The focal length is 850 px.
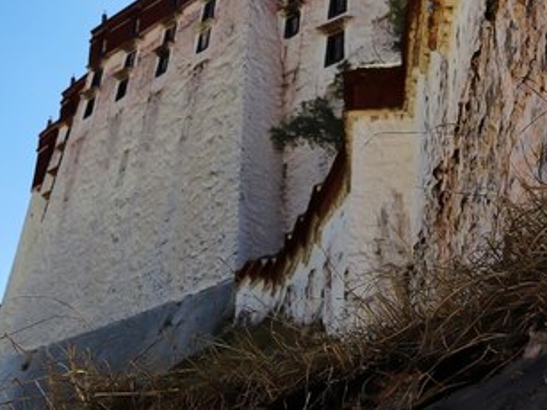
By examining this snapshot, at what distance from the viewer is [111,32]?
32.2 metres

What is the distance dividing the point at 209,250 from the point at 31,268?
10.3m

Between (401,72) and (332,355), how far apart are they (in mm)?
6558

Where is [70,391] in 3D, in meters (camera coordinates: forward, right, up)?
(3.49, -0.83, -0.76)

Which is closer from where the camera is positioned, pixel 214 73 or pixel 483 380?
pixel 483 380

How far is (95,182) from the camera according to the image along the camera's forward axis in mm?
27991

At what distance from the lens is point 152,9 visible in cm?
3075

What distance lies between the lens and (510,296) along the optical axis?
1.70 meters

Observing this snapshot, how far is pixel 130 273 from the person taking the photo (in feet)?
79.1

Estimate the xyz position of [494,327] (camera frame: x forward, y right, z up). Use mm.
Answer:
(1698, 439, -242)

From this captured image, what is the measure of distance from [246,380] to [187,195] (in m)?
21.6

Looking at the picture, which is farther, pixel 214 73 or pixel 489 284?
pixel 214 73

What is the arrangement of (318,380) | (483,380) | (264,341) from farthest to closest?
(264,341)
(318,380)
(483,380)

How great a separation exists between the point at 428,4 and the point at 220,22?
69.4 feet

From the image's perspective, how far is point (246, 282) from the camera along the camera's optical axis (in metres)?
17.1

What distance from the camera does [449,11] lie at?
20.0 ft

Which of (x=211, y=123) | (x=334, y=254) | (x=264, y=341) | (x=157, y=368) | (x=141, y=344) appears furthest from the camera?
(x=211, y=123)

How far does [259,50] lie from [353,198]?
57.4 ft

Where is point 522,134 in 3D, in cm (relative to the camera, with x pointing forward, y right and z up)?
(345, 102, 29)

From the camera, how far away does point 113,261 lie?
25115mm

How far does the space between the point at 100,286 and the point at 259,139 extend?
643 cm

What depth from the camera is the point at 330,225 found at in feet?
31.8

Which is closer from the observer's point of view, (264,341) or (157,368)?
(157,368)
